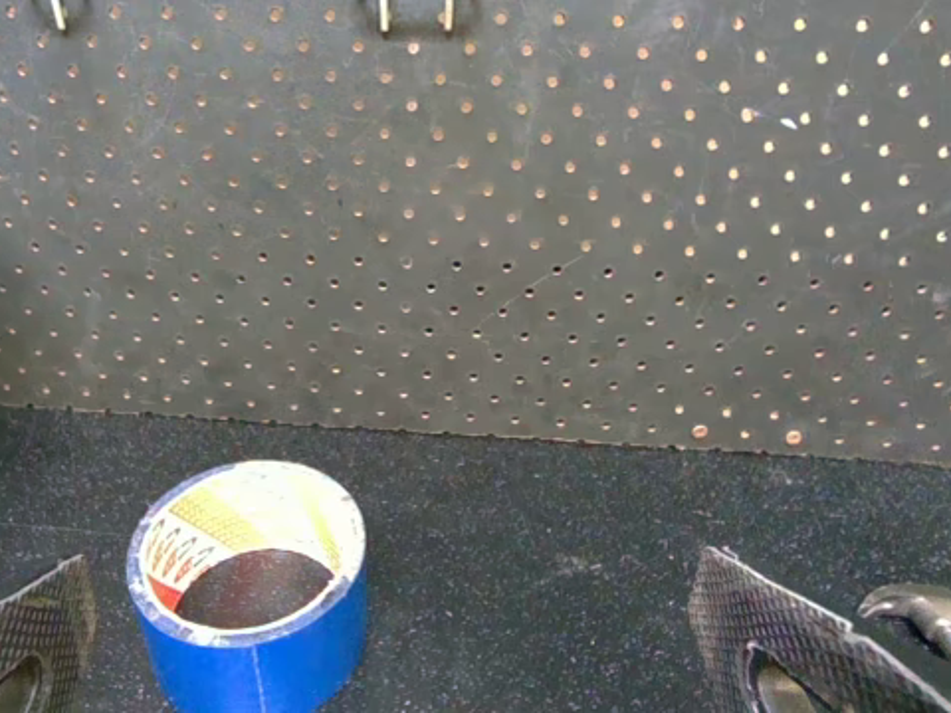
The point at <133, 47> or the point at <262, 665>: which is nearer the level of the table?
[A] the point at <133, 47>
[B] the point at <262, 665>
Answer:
B
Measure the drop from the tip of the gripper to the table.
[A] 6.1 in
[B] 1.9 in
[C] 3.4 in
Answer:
A
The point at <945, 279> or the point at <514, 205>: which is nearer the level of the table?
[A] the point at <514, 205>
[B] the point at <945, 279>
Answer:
B
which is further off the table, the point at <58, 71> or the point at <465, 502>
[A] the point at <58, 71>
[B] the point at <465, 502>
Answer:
A
